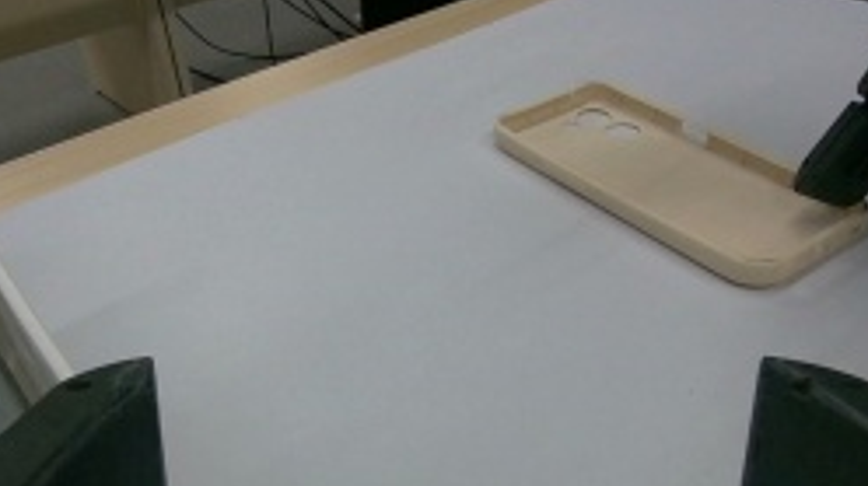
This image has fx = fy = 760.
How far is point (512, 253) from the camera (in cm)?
32.6
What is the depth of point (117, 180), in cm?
39.4
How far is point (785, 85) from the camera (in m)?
0.43
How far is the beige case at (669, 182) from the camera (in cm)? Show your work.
Real size ≈ 17.3 cm
Edges: (517, 112), (832, 257)
Size in pixels = √((832 - 517)² + (257 - 112)²) = 347 px
Distance from the camera = focal length × real size / size in pixels = 760 × 17.3 / 347 = 37.9 cm
